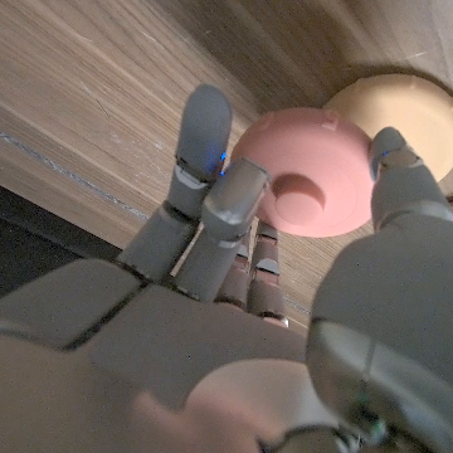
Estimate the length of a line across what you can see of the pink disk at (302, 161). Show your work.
True size: about 5.8 cm
Endpoints: (302, 108), (302, 235)
Size in the image = 235 - 108 = 127 px
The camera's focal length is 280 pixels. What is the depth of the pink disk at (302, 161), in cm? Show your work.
Depth = focal length * true size / size in the image = 280 * 5.8 / 127 = 12.8 cm
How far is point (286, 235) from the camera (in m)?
0.358
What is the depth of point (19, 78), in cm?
27.3
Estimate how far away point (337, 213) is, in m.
0.137
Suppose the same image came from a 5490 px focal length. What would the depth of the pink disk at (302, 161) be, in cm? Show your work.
Depth = focal length * true size / size in the image = 5490 * 5.8 / 127 = 250.7 cm
